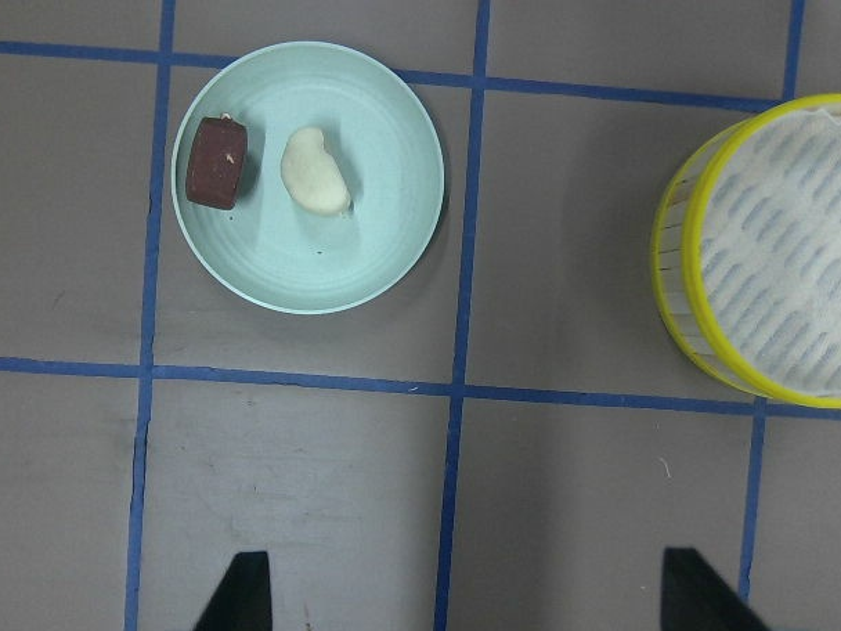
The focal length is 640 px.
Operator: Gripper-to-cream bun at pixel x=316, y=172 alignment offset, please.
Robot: Adjust 8.0 cm to the left and 14.0 cm up.
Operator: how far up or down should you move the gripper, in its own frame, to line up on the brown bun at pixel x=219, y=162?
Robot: The gripper's vertical error to the brown bun at pixel x=219, y=162, expressed in its own frame, is 14.7 cm up.
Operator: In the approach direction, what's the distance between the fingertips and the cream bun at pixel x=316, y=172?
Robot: 30.8 cm or so.
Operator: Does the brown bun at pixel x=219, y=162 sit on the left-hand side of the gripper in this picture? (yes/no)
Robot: Yes.
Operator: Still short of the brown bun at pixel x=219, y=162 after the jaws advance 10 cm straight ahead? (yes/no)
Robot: Yes.
